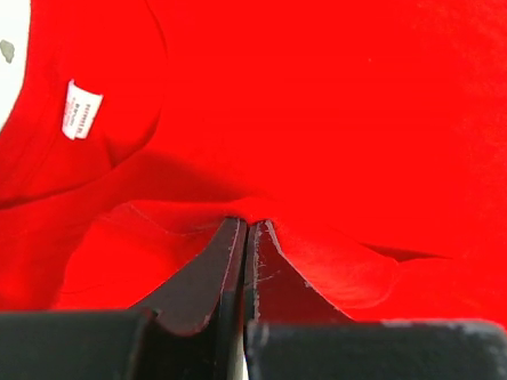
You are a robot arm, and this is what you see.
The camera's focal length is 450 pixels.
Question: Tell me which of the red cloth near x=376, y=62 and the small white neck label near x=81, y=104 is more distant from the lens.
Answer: The red cloth, by depth.

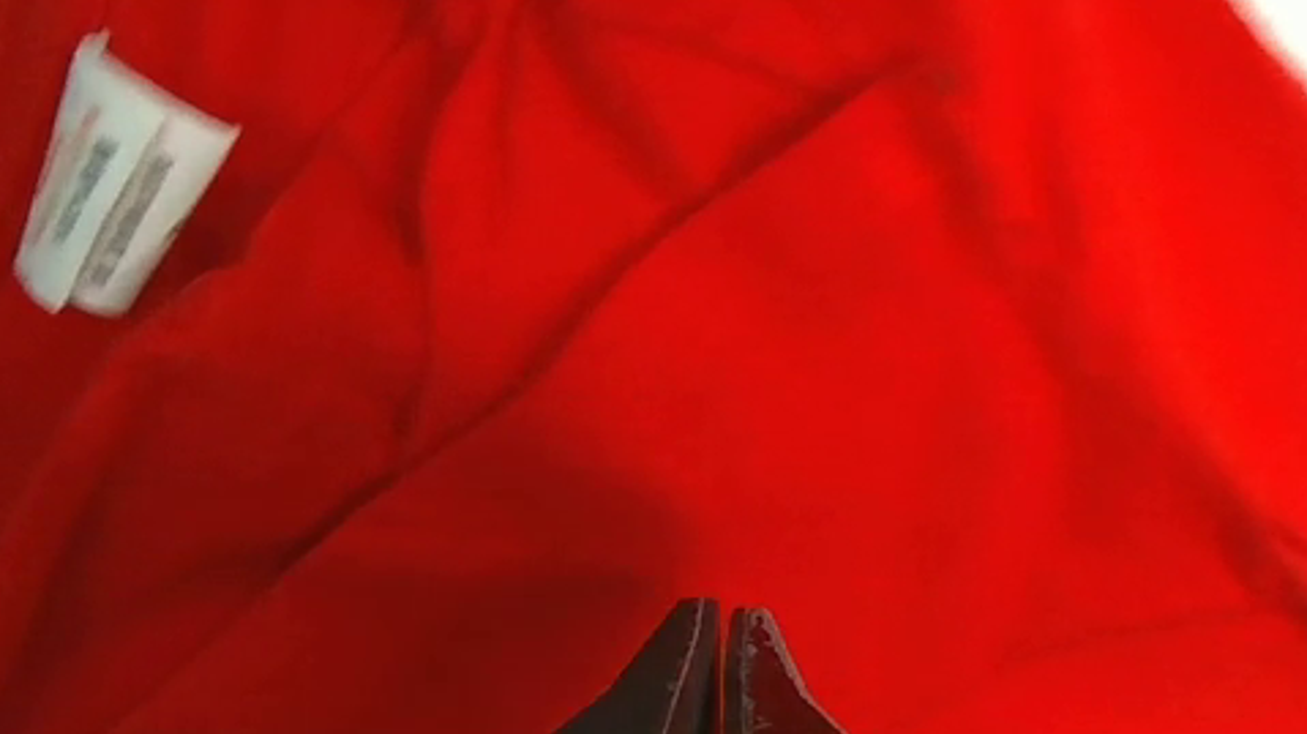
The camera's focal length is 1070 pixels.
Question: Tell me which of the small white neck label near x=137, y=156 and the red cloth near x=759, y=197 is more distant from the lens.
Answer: The red cloth, by depth.

